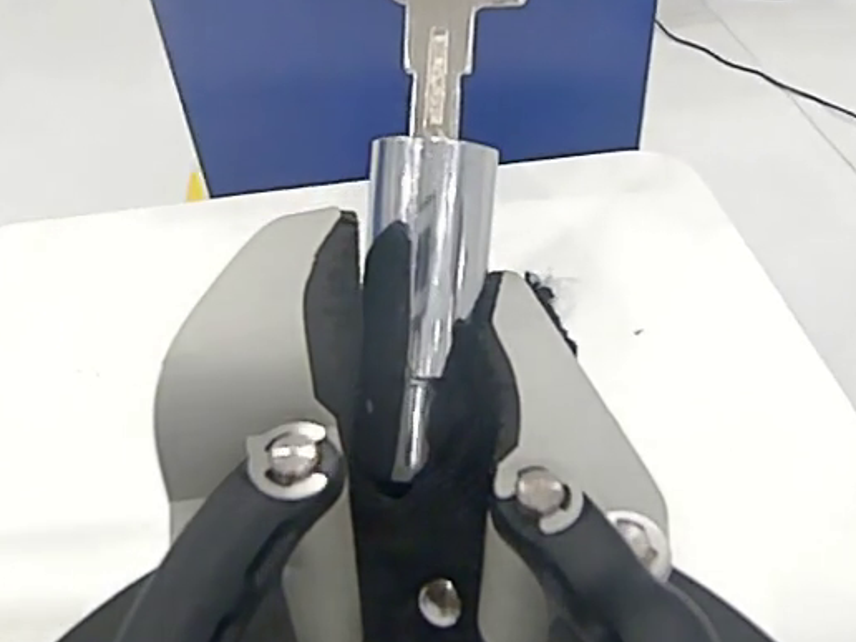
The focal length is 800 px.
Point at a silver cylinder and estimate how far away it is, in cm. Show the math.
Pixel: (423, 184)
Endpoints: (406, 479), (436, 138)
Size in the image = sqrt((436 - 406)^2 + (479 - 138)^2) = 342 px
Real size ≈ 4.9 cm
Depth = focal length * real size / size in the image = 800 * 4.9 / 342 = 11.5 cm
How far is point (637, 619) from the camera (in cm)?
7.5
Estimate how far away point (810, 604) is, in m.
0.368
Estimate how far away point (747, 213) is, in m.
1.562
